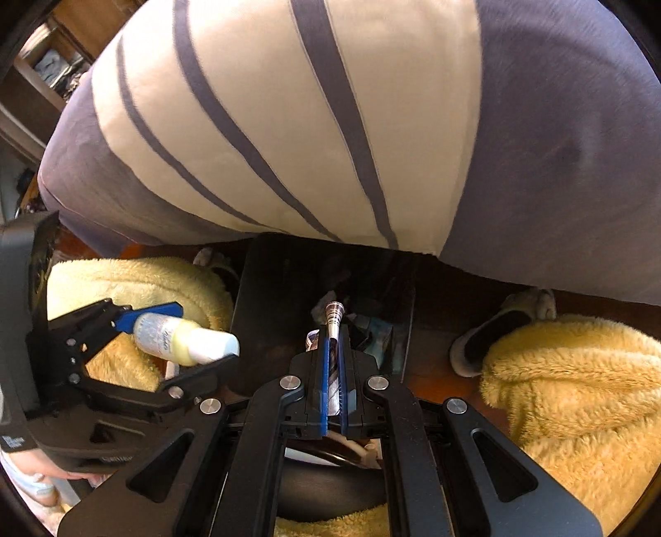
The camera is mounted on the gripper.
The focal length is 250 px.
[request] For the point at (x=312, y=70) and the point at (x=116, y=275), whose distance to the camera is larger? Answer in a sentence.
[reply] It's the point at (x=116, y=275).
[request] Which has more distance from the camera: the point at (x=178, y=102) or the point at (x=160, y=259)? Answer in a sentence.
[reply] The point at (x=160, y=259) is further.
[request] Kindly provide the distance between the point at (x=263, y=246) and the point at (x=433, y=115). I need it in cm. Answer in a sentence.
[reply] They're about 27.6 cm apart.
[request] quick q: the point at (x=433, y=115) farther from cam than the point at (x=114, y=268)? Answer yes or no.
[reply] no
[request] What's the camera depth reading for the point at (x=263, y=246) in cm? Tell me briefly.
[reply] Somewhere near 31.5 cm.
